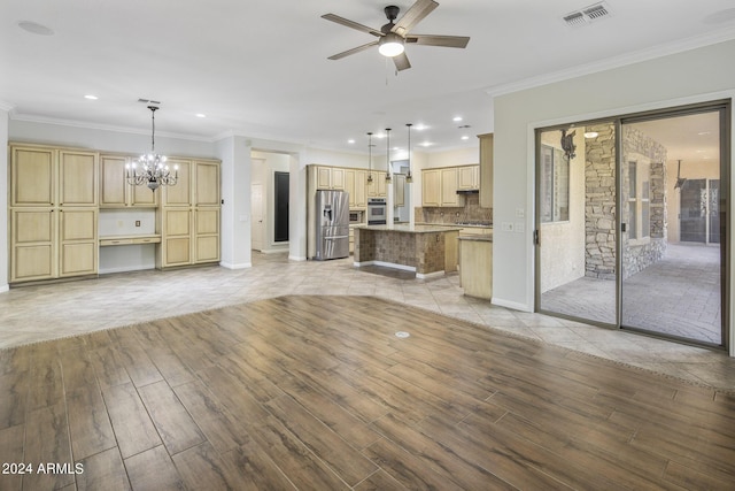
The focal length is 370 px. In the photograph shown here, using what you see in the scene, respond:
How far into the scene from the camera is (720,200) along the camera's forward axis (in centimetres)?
336

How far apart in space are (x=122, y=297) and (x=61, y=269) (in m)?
1.92

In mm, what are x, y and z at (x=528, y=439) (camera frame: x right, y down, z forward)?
(907, 1091, 2104)

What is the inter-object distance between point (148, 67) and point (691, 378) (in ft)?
19.2

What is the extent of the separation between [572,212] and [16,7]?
22.6ft

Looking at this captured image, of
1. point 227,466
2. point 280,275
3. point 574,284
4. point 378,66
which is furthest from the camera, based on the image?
point 280,275

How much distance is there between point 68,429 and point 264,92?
4.26 metres

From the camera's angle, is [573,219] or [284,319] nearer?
[284,319]

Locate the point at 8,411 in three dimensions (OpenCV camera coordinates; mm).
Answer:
(-2291, 1056, 2389)

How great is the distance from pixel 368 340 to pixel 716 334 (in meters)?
3.39

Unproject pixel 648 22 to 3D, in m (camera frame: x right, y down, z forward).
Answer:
(2.31, -1.84, 3.08)

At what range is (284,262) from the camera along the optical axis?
883cm

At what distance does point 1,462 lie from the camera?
1.90 m

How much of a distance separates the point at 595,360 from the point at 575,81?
9.67 ft

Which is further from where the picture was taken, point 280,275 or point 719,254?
point 280,275

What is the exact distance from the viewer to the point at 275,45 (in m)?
3.60

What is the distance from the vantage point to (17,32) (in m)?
3.34

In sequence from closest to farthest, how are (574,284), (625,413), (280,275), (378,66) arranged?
1. (625,413)
2. (378,66)
3. (574,284)
4. (280,275)

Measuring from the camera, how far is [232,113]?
612 cm

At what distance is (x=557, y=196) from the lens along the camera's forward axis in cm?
561

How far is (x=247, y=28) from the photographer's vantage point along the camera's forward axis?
3.25 meters

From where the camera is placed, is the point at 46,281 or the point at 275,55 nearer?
the point at 275,55

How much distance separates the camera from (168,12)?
298 centimetres
